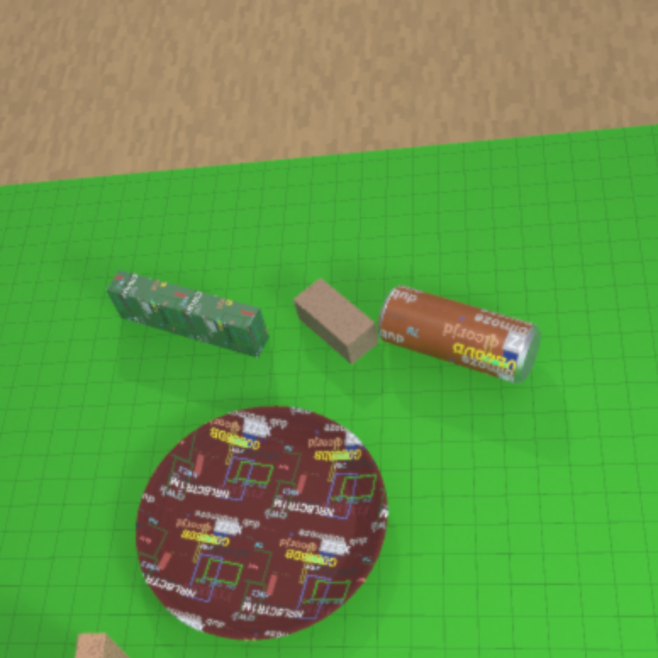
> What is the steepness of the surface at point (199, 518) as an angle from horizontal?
Roughly 0°
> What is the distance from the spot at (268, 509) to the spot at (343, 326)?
Roughly 0.181 meters
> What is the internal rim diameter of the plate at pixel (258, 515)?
Roughly 0.209 meters
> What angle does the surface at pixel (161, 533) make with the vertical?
Roughly 57°
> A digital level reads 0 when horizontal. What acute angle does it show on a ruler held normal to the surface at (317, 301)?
Roughly 90°
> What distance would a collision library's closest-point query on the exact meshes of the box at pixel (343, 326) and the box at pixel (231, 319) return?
Roughly 0.033 meters
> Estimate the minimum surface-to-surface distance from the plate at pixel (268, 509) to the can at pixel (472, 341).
Roughly 0.091 meters
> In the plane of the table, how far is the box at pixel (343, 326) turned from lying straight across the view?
Roughly 49°
